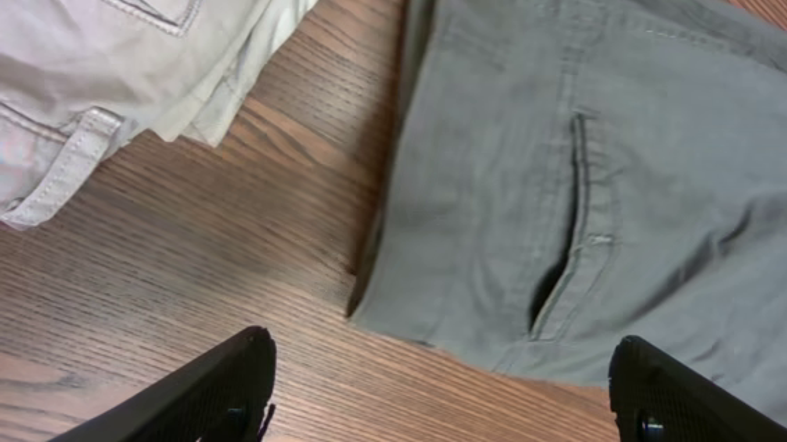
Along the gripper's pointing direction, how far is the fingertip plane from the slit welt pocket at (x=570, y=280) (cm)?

16.1 cm

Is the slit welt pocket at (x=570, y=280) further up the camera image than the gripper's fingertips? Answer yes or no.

Yes

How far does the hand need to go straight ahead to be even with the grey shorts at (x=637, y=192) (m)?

0.195 m

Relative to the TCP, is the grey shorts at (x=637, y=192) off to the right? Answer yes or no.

Yes

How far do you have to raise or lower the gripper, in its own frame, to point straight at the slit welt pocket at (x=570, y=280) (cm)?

10.3 cm down

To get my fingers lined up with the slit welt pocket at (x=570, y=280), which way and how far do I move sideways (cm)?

7.9 cm right

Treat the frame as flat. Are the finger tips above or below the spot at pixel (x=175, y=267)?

Below

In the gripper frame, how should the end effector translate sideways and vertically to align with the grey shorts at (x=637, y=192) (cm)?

12.5 cm right and 5.7 cm down

